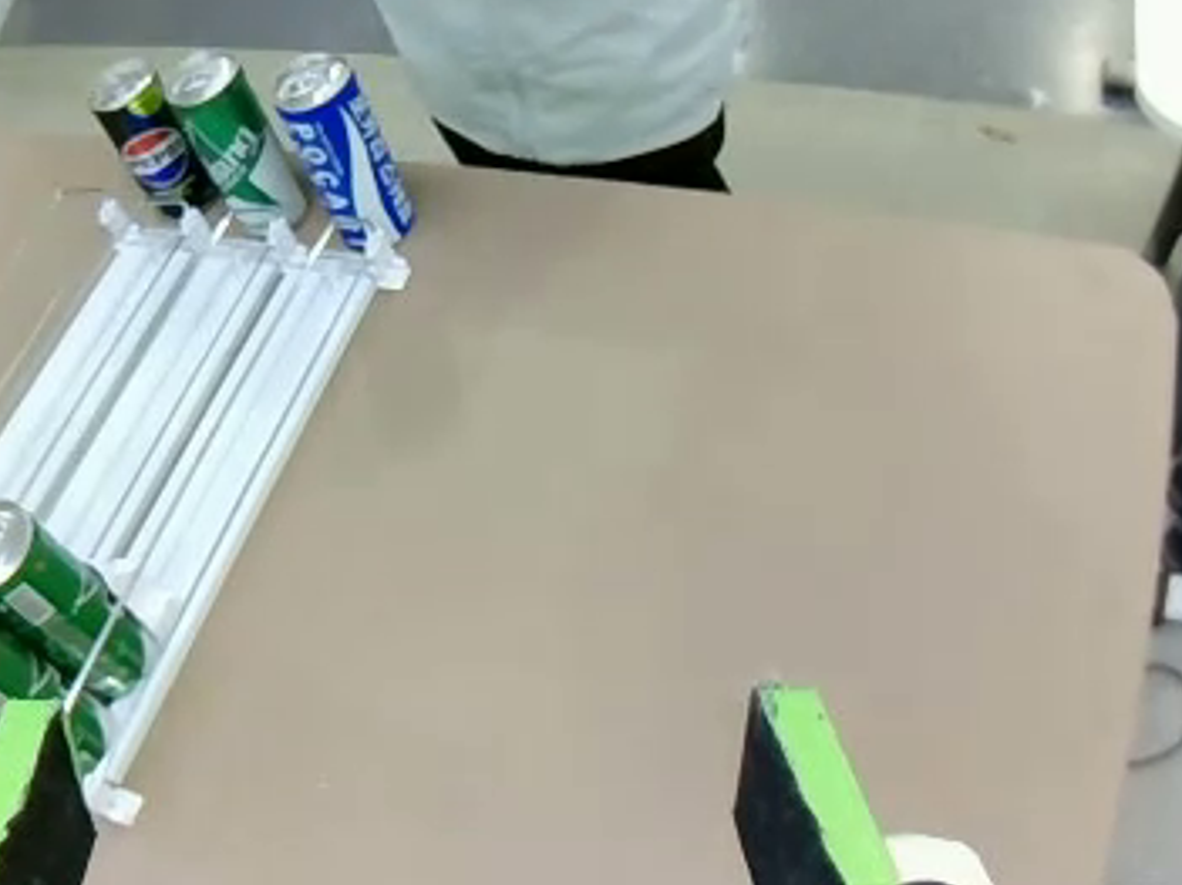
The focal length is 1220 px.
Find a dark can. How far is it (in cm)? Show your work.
Pixel: (126, 99)
Endpoints: (111, 66), (182, 207)
Span in the image = √((182 - 111)² + (207 - 66)²) = 158 px
True span ≈ 11.0 cm
Distance = focal length × true span / span in the image = 1220 × 11.0 / 158 = 84.9 cm
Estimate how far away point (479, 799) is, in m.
0.55
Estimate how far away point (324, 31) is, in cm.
254.5
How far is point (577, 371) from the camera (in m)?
0.69
